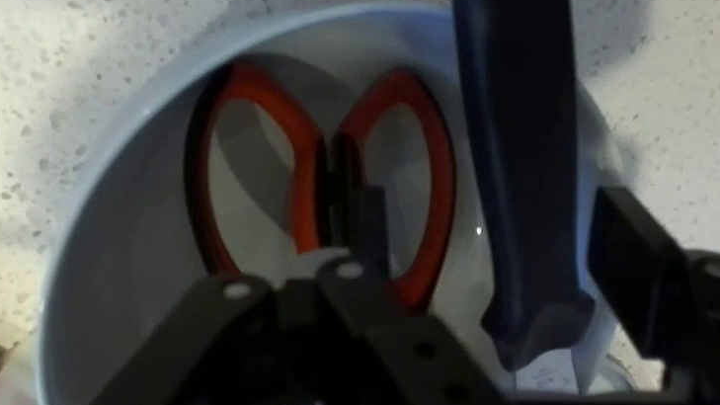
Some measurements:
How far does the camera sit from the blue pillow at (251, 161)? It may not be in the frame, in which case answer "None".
None
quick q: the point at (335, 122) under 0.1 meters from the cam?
no
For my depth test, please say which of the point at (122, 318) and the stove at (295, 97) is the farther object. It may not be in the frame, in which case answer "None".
None
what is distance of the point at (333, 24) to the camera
0.234 meters
